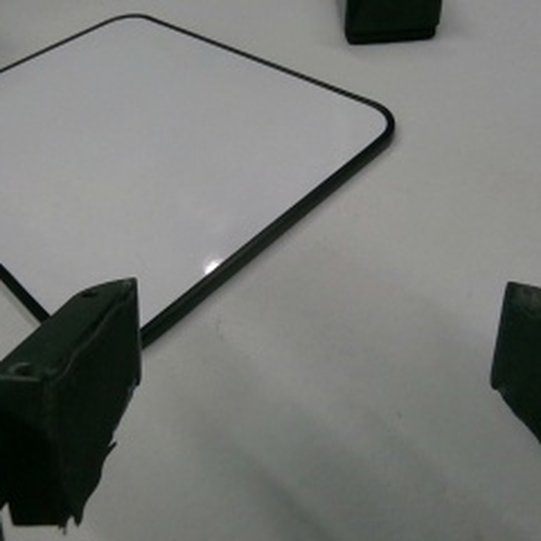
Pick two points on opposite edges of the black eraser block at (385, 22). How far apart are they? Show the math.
True size: about 4.7 cm
Edges: (346, 22), (438, 22)
Size in the image = 438 - 346 = 92 px
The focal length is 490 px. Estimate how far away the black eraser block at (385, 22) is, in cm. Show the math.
Distance from the camera = focal length * true size / size in the image = 490 * 4.7 / 92 = 25.0 cm
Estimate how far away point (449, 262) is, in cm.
15.9
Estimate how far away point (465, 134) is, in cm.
20.1
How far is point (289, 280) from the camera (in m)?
0.160
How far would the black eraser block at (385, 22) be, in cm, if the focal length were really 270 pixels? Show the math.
Distance from the camera = focal length * true size / size in the image = 270 * 4.7 / 92 = 13.8 cm
